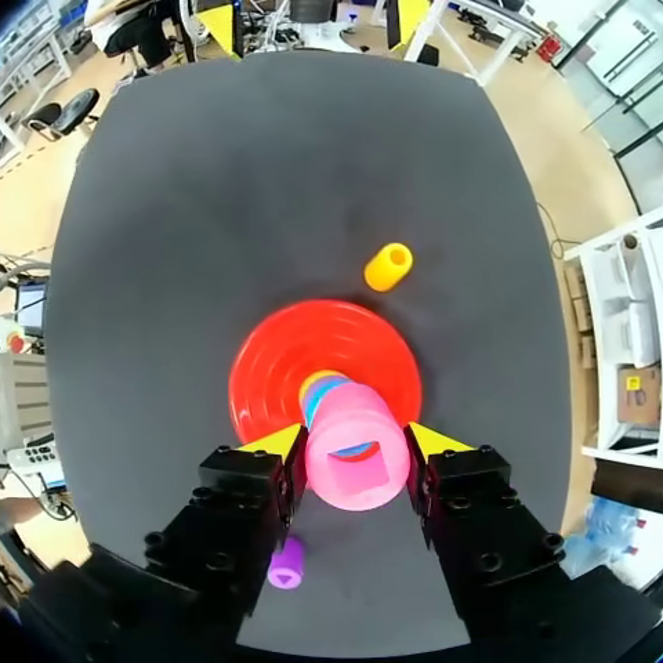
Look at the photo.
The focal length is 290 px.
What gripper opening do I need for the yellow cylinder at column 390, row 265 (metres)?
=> 0.030
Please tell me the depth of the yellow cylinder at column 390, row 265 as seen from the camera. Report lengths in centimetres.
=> 23.3
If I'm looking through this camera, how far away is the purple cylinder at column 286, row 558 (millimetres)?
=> 194
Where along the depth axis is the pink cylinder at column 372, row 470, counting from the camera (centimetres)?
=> 8.3
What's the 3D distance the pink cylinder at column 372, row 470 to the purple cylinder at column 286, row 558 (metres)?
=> 0.215
